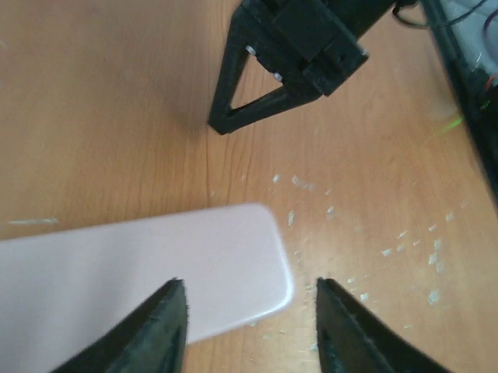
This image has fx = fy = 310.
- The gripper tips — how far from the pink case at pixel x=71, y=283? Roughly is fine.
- around 10 cm
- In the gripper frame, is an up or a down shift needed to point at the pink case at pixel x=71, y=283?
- down
